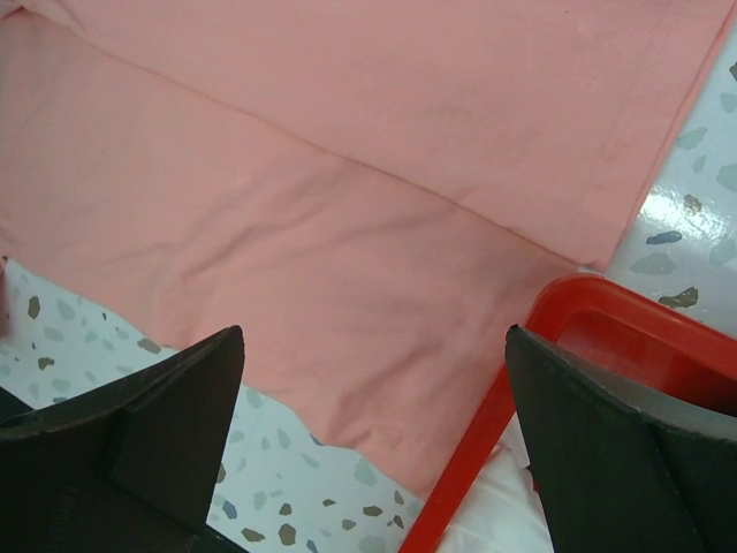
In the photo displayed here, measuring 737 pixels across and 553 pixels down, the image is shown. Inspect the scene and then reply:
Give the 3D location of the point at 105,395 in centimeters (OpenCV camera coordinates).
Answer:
(-5.4, 2.2, 8.9)

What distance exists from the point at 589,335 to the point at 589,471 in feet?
0.573

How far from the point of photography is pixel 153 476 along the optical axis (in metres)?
0.090

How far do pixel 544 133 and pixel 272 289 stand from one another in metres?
0.190

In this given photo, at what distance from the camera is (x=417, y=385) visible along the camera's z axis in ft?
0.936

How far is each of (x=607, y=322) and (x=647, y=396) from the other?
0.173m

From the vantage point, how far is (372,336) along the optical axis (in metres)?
0.288

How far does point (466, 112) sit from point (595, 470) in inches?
8.20

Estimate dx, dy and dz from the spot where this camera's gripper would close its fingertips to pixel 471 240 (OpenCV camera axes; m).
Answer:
(0.055, -0.043, 0.112)

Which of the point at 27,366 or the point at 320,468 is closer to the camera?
the point at 320,468

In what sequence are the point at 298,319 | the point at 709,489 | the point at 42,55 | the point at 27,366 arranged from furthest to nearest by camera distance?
1. the point at 27,366
2. the point at 42,55
3. the point at 298,319
4. the point at 709,489

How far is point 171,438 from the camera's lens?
97 millimetres

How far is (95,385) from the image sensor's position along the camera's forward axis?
1.188ft

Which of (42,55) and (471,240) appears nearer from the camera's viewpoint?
(471,240)

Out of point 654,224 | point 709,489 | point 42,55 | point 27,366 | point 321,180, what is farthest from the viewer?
point 27,366

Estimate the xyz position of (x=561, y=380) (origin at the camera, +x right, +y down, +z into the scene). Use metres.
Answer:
(0.043, 0.023, 0.105)

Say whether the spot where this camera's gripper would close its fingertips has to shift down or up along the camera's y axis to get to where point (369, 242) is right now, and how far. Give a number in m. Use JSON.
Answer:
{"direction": "up", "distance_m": 0.043}

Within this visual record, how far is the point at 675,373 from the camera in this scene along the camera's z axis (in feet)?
0.787

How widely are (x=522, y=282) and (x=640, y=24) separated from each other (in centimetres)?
14.1

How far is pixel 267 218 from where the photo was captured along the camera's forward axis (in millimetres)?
293

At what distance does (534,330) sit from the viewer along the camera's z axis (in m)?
0.186

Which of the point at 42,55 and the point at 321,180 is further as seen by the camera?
the point at 42,55

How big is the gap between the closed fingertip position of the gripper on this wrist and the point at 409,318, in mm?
131

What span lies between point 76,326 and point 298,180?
0.227 m

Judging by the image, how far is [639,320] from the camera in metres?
0.172

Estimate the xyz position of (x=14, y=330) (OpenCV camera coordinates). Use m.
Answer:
(-0.306, 0.039, 0.377)

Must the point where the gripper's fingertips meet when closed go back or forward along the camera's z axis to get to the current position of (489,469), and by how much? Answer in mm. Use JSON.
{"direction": "forward", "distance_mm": 78}
